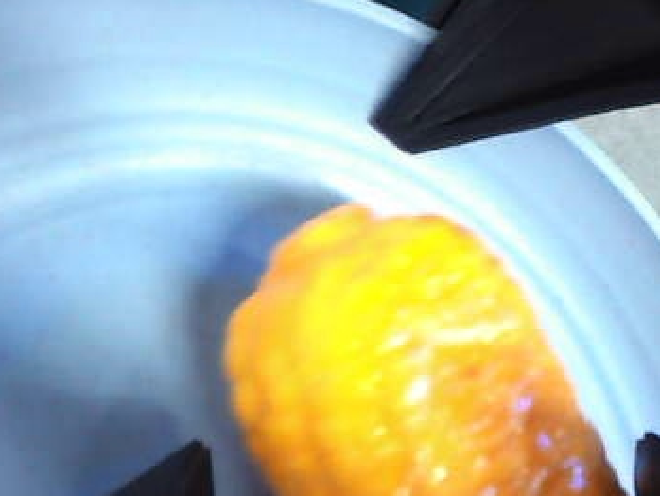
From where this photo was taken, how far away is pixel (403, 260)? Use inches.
roughly 4.9in
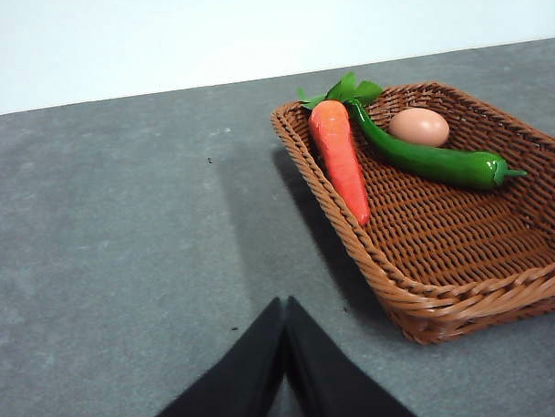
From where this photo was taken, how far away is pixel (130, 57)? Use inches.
roughly 25.9in
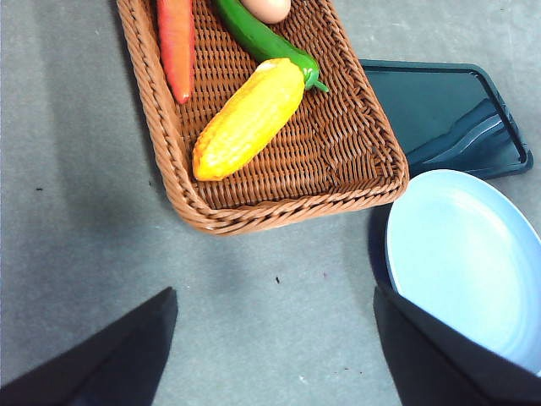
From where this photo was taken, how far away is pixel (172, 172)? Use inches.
roughly 9.5in
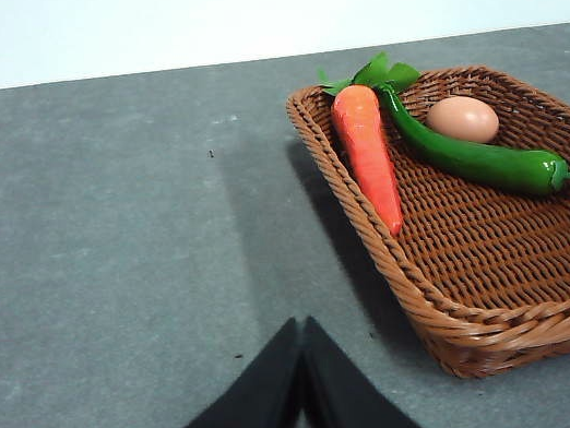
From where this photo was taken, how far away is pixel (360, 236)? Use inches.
roughly 10.0in
